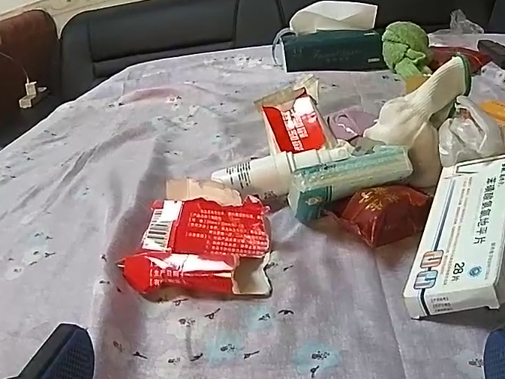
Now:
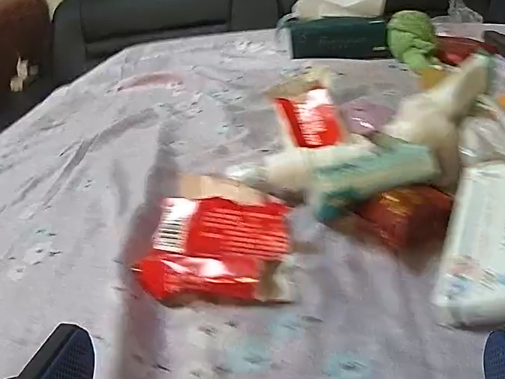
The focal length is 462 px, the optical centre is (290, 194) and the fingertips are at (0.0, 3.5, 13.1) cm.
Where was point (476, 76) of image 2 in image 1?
[452, 78]
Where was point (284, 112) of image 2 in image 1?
[269, 120]
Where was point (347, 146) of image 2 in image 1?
[328, 150]
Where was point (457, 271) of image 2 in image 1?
[429, 265]
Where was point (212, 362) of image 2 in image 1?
[189, 351]
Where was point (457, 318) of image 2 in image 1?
[426, 310]
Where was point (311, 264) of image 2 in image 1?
[289, 262]
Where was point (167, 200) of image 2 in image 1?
[156, 203]
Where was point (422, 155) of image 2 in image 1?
[399, 155]
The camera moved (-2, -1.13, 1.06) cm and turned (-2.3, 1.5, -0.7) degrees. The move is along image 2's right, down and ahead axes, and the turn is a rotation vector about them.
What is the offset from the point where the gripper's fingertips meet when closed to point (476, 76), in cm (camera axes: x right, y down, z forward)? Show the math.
Match in image 1: (452, 78)
Lens distortion: too large to triangulate
Depth ≈ 29.0 cm
Right of the camera ≈ 12.7 cm
Down from the camera ≈ -8.0 cm
Offset = (right, down, depth) − fingertips = (12.7, -8.0, 29.0) − (0.0, 3.5, 13.1) = (12.7, -11.5, 15.9) cm
Between the fingers? no
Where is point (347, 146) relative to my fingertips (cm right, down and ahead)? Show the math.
Match in image 1: (328, 150)
Lens distortion: small
With the camera's turn undone = (328, 150) rotated by (2.3, -1.5, 0.7) degrees = (317, 132)
Parallax in x = 317 − 347 = -30 px
Pixels from centre = 317 − 290 = 27 px
Depth = (focal length × move right − pixels from centre × move ahead) / parallax = (462 × (-2) − 27 × 1.06) / (-30) = (-924 − 28.62) / (-30) = -952.62 / (-30) = 31.8 cm
Right of the camera = (x − centre x) × depth / focal length = (347 − 290) × 31.8 / 462 = 3.9 cm
Down from the camera = (y − centre y) × depth / focal length = (146 − 194) × 31.8 / 462 = -3.3 cm
Offset = (right, down, depth) − fingertips = (3.9, -3.3, 31.8) − (0.0, 3.5, 13.1) = (3.9, -6.8, 18.7) cm
Between the fingers? no
